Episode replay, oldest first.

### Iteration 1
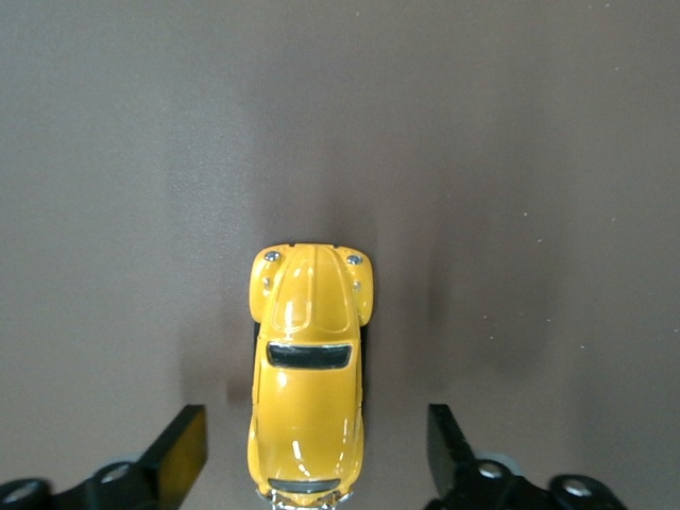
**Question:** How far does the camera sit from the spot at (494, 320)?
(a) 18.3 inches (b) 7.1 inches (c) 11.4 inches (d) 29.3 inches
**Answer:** b

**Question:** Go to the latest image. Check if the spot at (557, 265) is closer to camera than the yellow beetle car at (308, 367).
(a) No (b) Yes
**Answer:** a

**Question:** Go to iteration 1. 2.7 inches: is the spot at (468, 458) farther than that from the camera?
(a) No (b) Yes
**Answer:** b


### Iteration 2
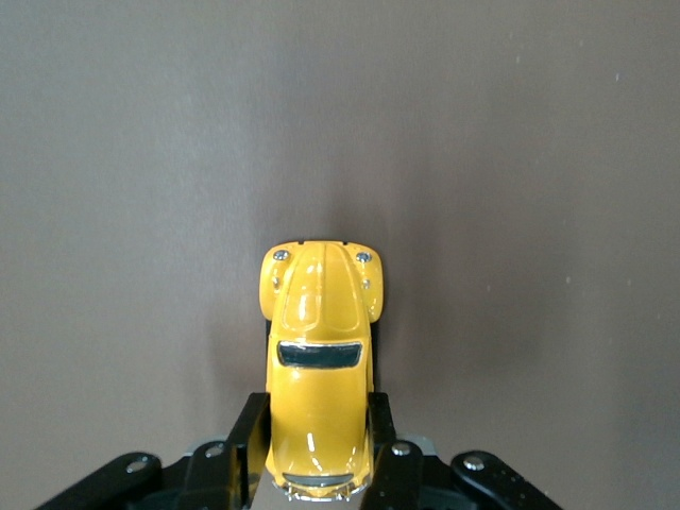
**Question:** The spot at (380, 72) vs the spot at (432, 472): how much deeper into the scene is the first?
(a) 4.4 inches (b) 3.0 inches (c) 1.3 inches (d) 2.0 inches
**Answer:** d

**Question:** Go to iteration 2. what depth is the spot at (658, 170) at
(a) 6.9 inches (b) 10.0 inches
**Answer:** a

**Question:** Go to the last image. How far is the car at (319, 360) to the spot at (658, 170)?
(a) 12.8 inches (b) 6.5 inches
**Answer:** b

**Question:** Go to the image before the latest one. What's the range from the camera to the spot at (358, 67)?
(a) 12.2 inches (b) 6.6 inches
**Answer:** b

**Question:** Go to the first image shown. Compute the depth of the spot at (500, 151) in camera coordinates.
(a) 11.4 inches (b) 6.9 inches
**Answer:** b

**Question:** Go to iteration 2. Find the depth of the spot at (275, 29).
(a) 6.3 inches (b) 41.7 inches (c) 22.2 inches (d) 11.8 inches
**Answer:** a

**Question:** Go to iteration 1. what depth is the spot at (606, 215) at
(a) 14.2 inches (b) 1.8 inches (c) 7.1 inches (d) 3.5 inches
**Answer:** c

